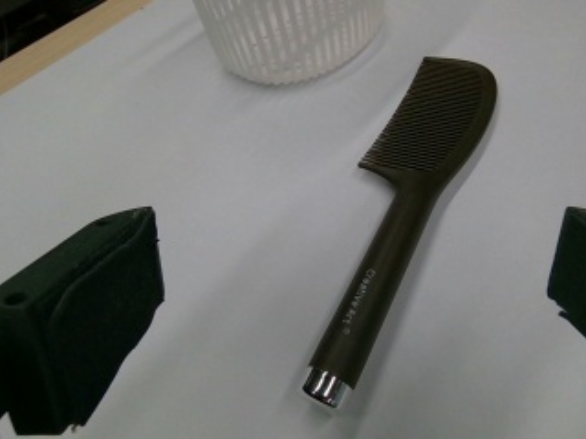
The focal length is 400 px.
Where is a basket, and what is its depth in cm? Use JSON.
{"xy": [288, 32], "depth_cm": 22.3}
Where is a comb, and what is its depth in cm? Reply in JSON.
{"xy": [398, 227], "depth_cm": 16.9}
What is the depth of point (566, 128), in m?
0.208
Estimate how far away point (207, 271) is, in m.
0.184
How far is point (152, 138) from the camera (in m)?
0.243
